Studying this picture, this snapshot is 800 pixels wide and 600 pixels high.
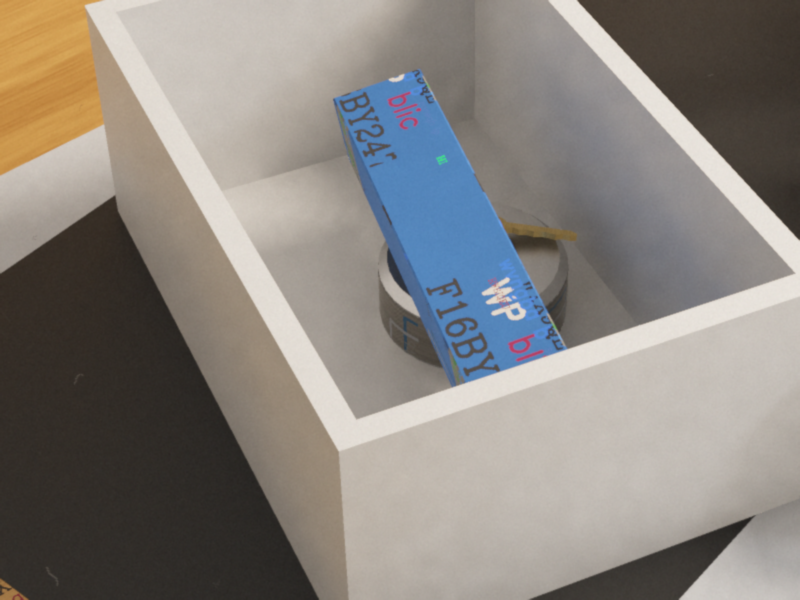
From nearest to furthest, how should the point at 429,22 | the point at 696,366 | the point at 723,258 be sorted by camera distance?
the point at 696,366 < the point at 723,258 < the point at 429,22

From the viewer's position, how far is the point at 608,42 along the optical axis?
31.93 inches

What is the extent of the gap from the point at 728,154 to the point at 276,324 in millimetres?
344

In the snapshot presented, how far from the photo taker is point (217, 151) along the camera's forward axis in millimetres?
911

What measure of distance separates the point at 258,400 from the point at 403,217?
0.343 feet

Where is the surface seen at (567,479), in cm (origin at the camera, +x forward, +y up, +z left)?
(70.1, -6.7, -6.3)

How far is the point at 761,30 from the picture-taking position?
102.4 cm

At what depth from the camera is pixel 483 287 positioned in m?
0.750

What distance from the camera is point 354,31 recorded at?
89.9 cm

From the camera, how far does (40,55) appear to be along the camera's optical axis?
1.340 metres

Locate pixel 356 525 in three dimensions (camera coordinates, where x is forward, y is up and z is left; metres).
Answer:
(0.667, -0.080, 0.015)

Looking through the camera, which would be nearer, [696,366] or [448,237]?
[696,366]

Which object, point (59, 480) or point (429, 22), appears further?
point (429, 22)

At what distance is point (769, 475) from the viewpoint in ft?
2.478

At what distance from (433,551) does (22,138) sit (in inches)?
30.04

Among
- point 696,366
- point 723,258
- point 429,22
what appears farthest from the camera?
point 429,22

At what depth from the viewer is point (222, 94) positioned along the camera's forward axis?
0.891 m

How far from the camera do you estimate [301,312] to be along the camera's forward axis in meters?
0.861

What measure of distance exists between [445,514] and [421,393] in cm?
14.2

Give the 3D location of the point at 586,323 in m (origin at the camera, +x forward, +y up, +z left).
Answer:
(0.851, -0.011, -0.085)

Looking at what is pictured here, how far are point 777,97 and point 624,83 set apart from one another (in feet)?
0.709

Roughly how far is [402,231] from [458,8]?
0.180 m

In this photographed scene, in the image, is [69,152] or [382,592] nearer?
[382,592]
